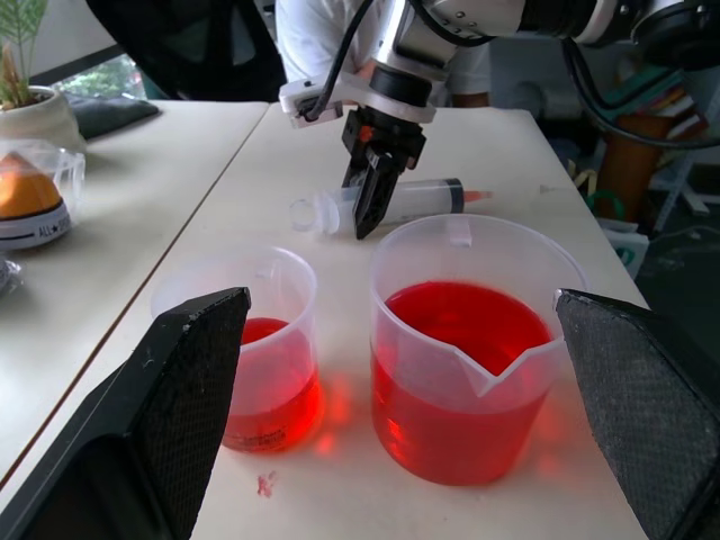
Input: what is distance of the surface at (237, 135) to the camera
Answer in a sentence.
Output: The depth of the surface at (237, 135) is 57.4 centimetres.
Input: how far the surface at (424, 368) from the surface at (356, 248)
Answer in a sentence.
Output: The distance from the surface at (424, 368) to the surface at (356, 248) is 21.0 centimetres.
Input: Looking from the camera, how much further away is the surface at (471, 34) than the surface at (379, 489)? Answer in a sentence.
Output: The surface at (471, 34) is farther from the camera than the surface at (379, 489) by 8.5 centimetres.
